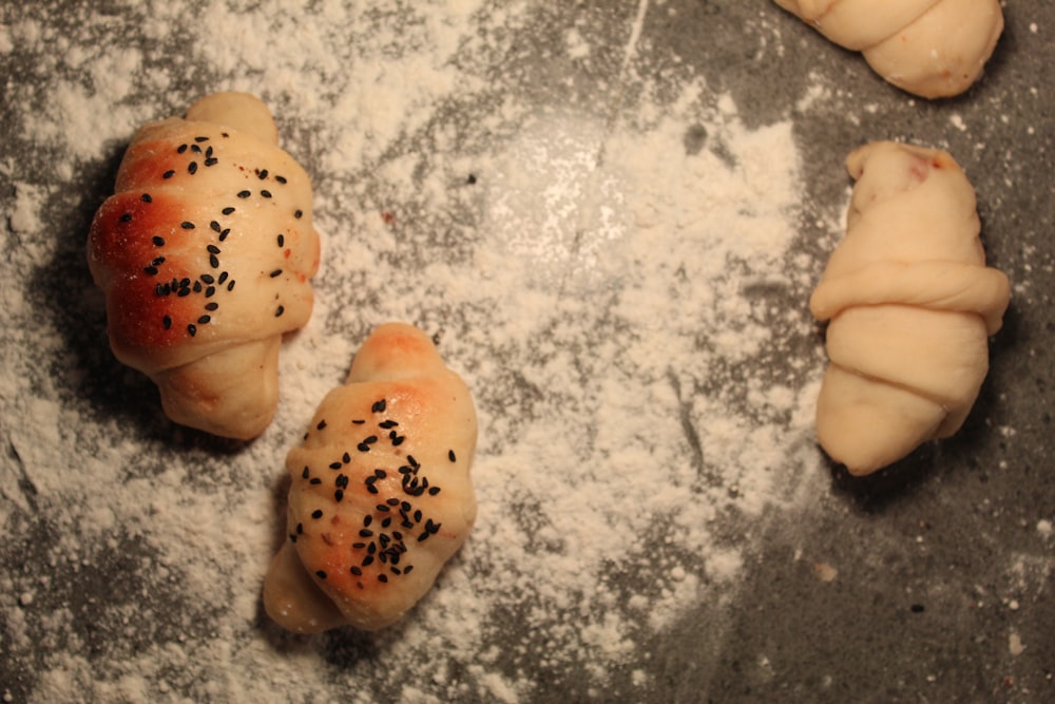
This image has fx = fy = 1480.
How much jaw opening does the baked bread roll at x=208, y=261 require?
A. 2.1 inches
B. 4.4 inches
A

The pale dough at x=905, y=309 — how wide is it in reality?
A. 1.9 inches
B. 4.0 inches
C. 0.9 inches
A

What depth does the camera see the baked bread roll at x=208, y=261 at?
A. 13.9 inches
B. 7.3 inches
A

